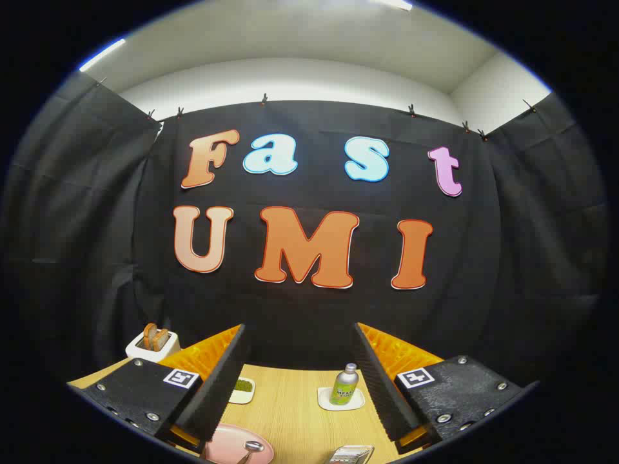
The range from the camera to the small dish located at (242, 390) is seventeen inches.
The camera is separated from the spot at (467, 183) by thirty inches.
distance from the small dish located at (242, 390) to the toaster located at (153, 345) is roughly twelve inches
